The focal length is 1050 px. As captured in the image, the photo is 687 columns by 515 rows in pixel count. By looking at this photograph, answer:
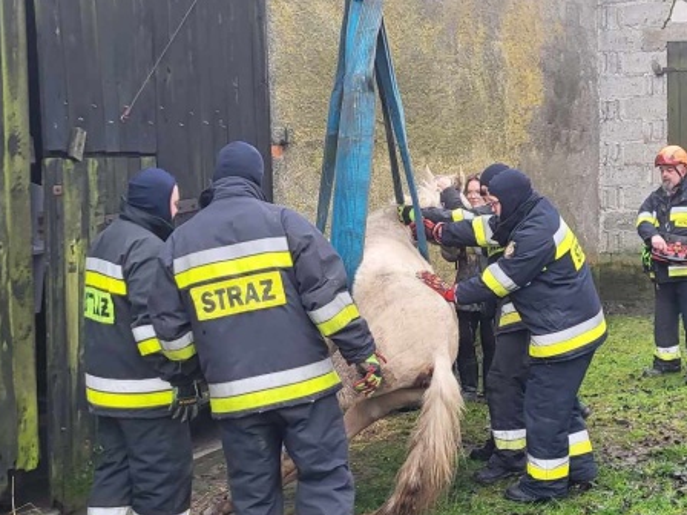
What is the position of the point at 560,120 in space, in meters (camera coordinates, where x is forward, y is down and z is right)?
(11.36, -1.52, 2.39)

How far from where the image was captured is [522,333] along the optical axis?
5897mm

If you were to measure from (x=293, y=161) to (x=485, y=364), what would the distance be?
2100 mm

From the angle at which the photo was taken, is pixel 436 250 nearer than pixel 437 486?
No

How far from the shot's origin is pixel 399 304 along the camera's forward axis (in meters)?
5.26

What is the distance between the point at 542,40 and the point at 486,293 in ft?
20.3

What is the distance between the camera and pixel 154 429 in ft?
15.1

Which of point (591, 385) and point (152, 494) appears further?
point (591, 385)

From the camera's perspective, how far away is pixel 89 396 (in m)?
4.69

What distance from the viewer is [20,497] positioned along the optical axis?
5.52 metres

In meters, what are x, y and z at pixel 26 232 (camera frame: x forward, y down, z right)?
(5.30, -0.12, -1.52)

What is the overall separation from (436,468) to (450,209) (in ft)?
7.66

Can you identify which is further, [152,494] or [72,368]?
[72,368]

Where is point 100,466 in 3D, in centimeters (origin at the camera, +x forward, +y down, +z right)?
(477, 92, -106)

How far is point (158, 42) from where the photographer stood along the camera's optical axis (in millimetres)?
6097

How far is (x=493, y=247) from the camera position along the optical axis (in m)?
6.93

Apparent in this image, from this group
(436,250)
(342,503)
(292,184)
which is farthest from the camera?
(436,250)

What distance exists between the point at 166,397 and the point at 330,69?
152 inches

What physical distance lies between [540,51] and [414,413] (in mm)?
5106

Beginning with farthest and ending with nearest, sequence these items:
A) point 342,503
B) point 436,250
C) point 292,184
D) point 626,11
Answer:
point 626,11 → point 436,250 → point 292,184 → point 342,503

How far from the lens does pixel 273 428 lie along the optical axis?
430 centimetres

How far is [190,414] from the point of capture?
4.75m

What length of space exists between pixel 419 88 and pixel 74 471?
4.76 metres
